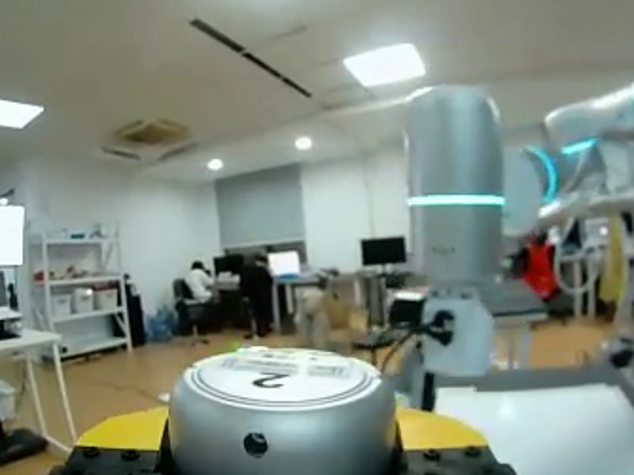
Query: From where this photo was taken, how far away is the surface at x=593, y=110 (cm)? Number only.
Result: 60.0
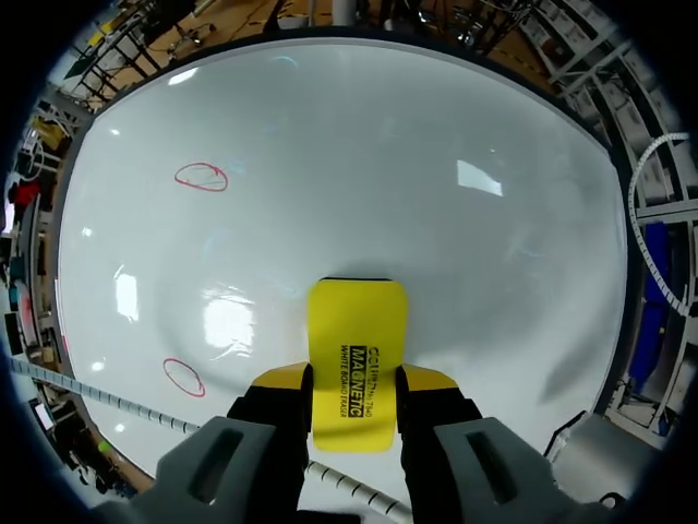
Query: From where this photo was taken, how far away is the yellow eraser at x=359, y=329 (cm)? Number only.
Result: 10.9
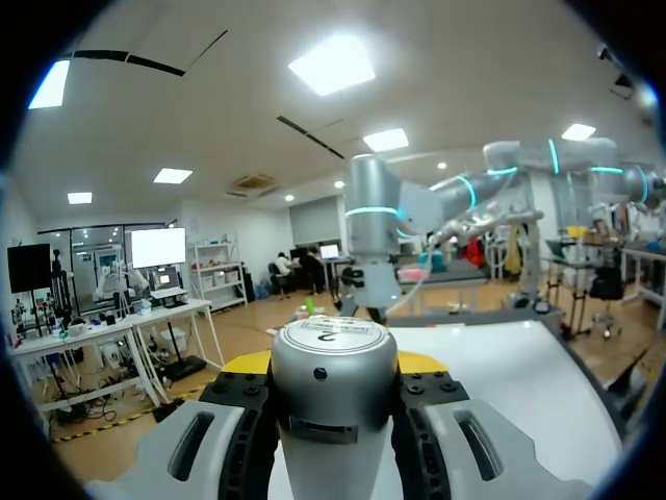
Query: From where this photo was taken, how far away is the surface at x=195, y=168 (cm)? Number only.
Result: 276.4
